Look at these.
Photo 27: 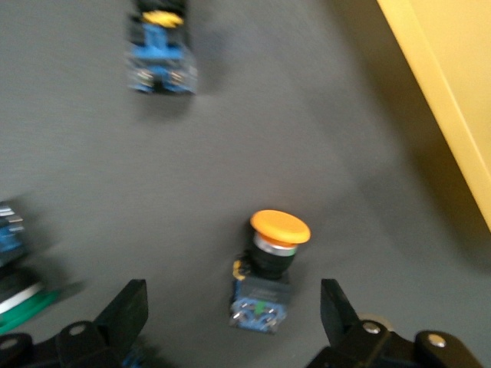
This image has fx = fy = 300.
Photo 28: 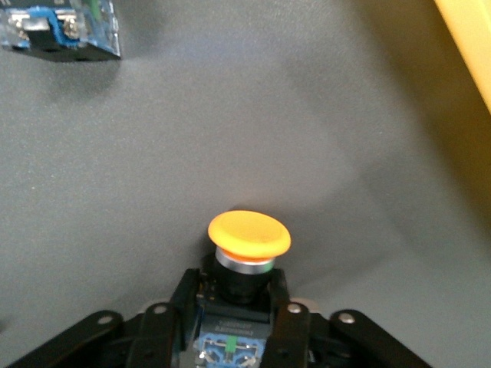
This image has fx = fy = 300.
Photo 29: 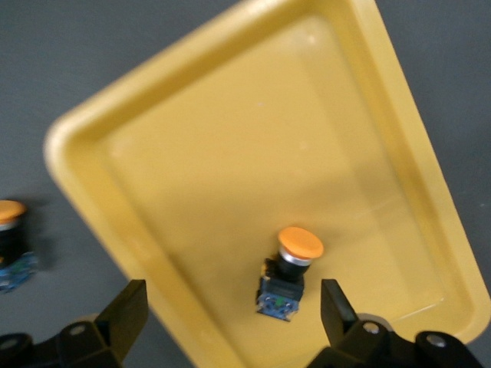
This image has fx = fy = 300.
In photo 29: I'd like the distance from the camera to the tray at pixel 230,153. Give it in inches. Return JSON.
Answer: {"value_in": 9.8}
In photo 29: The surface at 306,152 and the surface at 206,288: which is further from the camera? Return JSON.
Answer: {"value": "surface at 206,288"}
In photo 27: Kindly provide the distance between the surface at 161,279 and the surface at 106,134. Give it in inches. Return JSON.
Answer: {"value_in": 4.3}
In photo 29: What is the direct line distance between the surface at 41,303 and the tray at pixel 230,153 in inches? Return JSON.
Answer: {"value_in": 10.2}
